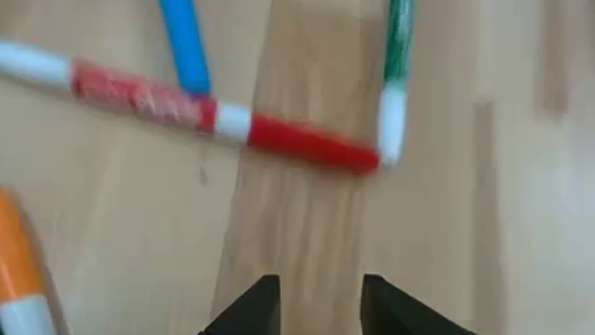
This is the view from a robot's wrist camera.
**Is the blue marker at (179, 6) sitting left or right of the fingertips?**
My answer: left.

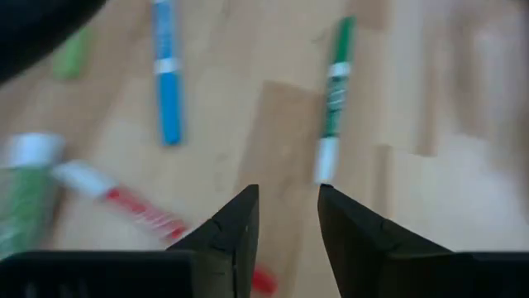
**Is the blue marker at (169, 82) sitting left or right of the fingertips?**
My answer: left.

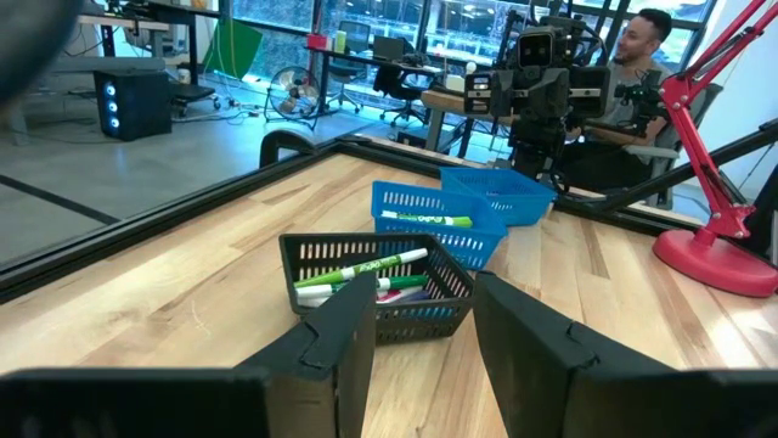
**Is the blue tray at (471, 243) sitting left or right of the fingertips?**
My answer: right.

